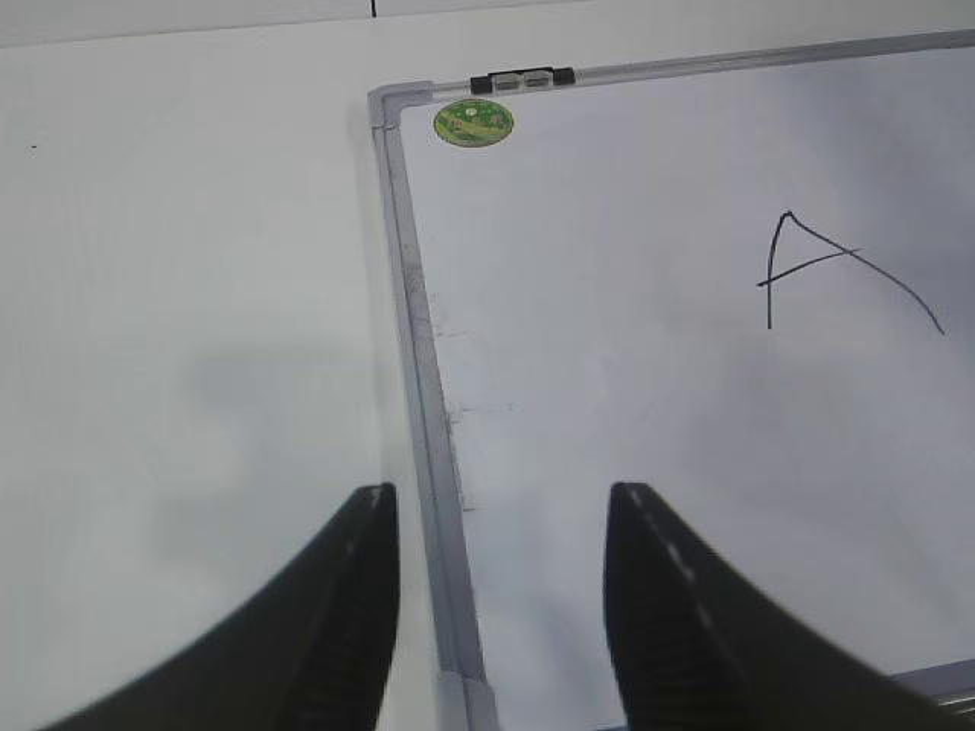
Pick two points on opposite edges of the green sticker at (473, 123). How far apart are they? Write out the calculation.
Physical size ~ 5.4 cm
Edge pixels: (434, 123), (512, 123)
Apparent size = 512 - 434 = 78 px
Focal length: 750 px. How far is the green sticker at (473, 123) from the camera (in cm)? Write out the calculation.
Depth = focal length * physical size / apparent size = 750 * 5.4 / 78 = 51.9 cm
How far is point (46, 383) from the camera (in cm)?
38.1
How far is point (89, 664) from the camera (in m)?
0.295
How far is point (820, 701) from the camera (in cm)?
6.4
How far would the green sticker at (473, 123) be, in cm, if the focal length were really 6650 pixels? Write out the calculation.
Depth = focal length * physical size / apparent size = 6650 * 5.4 / 78 = 460.4 cm
